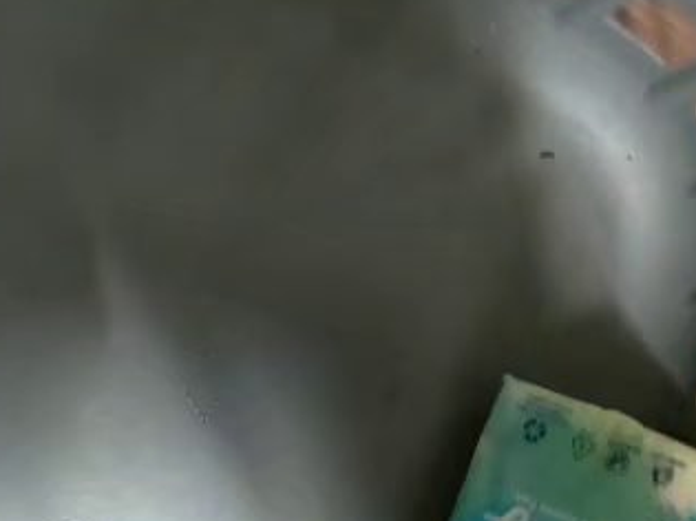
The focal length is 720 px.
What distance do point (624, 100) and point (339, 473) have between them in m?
0.105

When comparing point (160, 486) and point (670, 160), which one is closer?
point (160, 486)

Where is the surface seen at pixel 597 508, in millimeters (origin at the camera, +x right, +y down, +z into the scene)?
(46, 46, 128)

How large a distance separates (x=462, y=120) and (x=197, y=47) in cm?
5.8

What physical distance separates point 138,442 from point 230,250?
0.136ft

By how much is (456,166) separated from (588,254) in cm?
3.9

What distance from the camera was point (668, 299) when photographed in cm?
16.8

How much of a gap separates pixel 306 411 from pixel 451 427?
3.4cm

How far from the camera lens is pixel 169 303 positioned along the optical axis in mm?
140

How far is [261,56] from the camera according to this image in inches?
5.76

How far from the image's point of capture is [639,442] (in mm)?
130

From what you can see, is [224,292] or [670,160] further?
[670,160]

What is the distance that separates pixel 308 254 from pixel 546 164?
0.060 m

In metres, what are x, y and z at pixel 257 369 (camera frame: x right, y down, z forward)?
(-0.018, 0.022, 0.145)

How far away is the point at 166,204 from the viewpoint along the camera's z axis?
0.460ft

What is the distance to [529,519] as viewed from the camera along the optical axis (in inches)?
5.30

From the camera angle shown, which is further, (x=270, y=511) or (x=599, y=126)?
(x=599, y=126)

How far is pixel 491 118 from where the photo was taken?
161mm

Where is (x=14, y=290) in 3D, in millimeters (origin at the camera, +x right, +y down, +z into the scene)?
(-61, 6, 132)

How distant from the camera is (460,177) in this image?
0.159 meters

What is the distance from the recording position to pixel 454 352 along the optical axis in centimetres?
15.8
